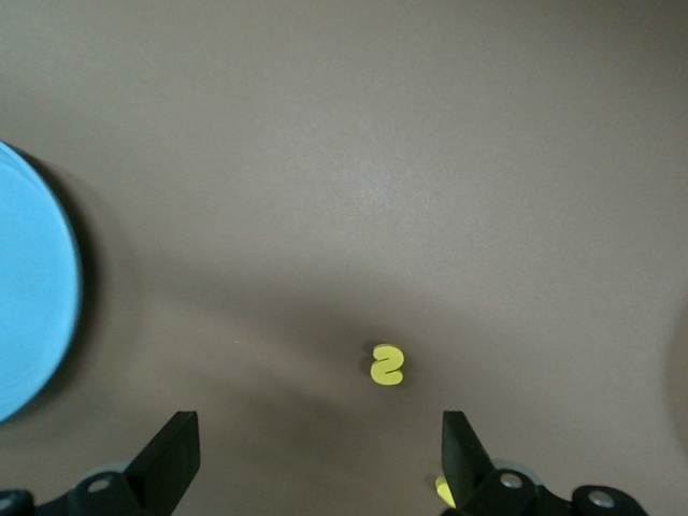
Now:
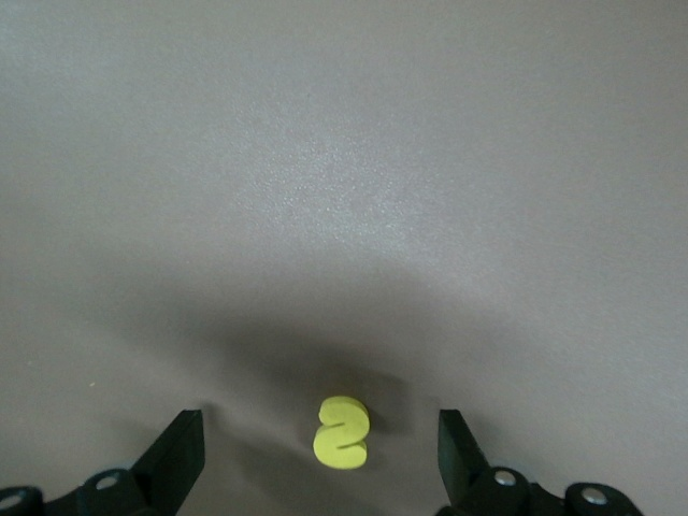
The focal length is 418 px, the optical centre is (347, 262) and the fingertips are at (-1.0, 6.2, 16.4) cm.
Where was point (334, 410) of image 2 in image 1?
[382, 351]
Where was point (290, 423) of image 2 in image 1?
[355, 360]
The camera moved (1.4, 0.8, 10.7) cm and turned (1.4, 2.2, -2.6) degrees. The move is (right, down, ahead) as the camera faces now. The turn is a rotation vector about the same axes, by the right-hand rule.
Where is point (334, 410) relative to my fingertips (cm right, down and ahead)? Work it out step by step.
Match in image 1: (382, 351)
Lens distortion: small
Corrected for the turn = (382, 351) rotated by (-1.4, -2.2, 2.6) degrees = (362, 363)
Parallax in y = 363 - 410 = -47 px
Pixels from centre = 363 - 262 = 101 px
Depth = (focal length × move down - pixels from centre × move ahead) / parallax = (418 × 0.8 - 101 × 10.7) / (-47) = (334.4 - 1080.7) / (-47) = -746.3 / (-47) = 15.9 cm
Right of the camera = (x - centre x) × depth / focal length = (334 - 347) × 15.9 / 418 = -0.5 cm
Down from the camera = (y - centre y) × depth / focal length = (410 - 262) × 15.9 / 418 = 5.6 cm
From the fingertips = (right, down, depth) - fingertips = (-0.5, 5.6, 15.9) - (-1.0, 6.2, 16.4) = (0.5, -0.6, -0.5) cm
Is that point where the fingertips would close? yes
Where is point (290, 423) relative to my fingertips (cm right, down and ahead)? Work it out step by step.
Match in image 1: (355, 360)
Lens distortion: small
Corrected for the turn = (355, 360) rotated by (-1.4, -2.2, 2.6) degrees = (334, 371)
Parallax in y = 371 - 423 = -52 px
Pixels from centre = 371 - 262 = 109 px
Depth = (focal length × move down - pixels from centre × move ahead) / parallax = (418 × 0.8 - 109 × 10.7) / (-52) = (334.4 - 1166.3) / (-52) = -831.9 / (-52) = 16.0 cm
Right of the camera = (x - centre x) × depth / focal length = (290 - 347) × 16.0 / 418 = -2.2 cm
Down from the camera = (y - centre y) × depth / focal length = (423 - 262) × 16.0 / 418 = 6.2 cm
From the fingertips = (right, down, depth) - fingertips = (-2.2, 6.2, 16.0) - (-1.0, 6.2, 16.4) = (-1.2, 0.0, -0.4) cm
Is that point where the fingertips would close? yes
